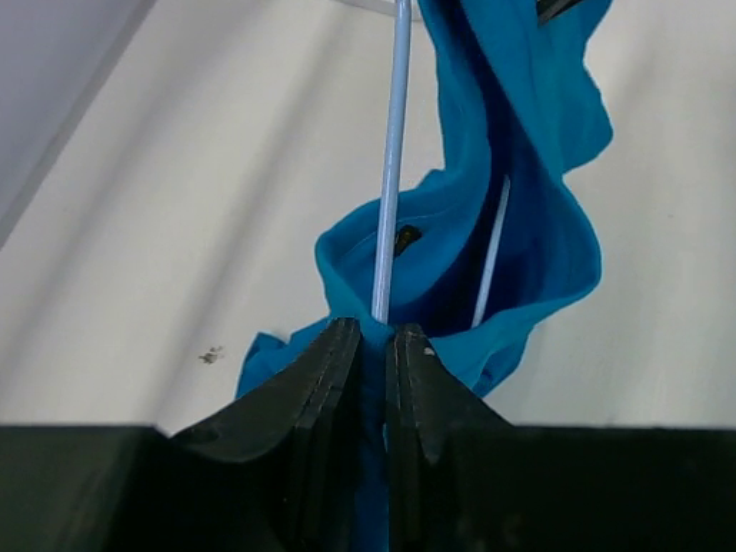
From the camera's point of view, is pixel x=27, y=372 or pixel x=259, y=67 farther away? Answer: pixel x=259, y=67
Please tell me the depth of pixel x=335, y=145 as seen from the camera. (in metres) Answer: 0.558 m
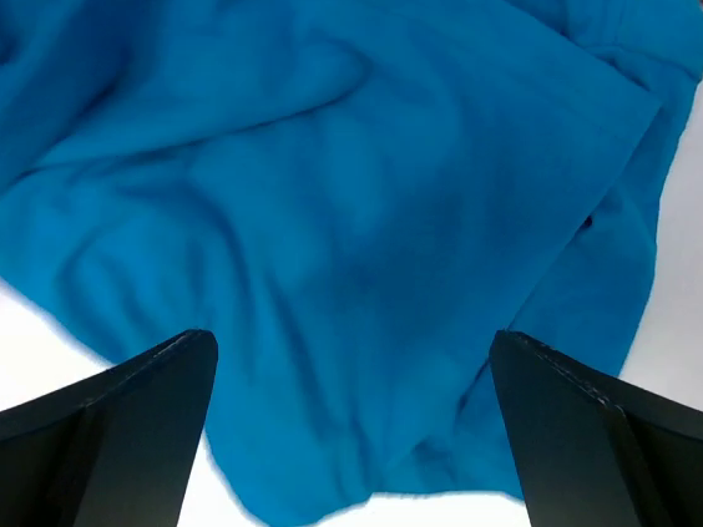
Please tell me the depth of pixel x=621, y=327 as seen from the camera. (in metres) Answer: 0.195 m
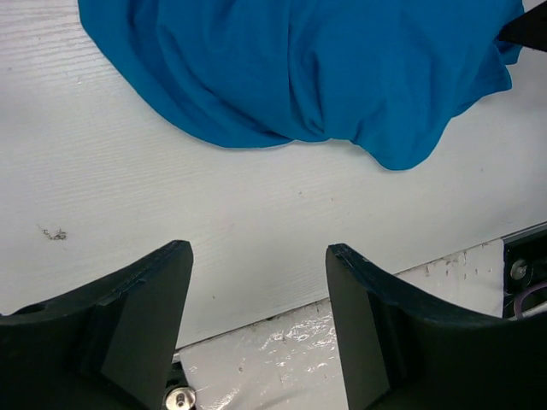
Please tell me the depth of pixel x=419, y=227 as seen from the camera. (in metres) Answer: 0.377 m
